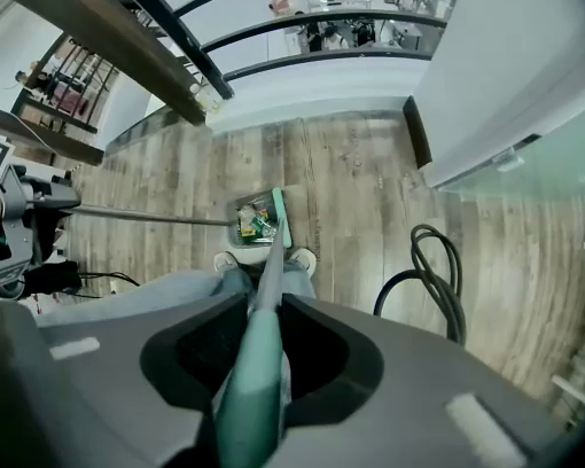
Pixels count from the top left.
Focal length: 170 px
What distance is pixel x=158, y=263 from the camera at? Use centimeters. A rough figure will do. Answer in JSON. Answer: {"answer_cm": 88}
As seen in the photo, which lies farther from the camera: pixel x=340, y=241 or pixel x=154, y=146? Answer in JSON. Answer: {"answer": "pixel x=154, y=146"}
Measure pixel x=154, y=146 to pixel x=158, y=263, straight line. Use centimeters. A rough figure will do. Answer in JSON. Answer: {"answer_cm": 83}
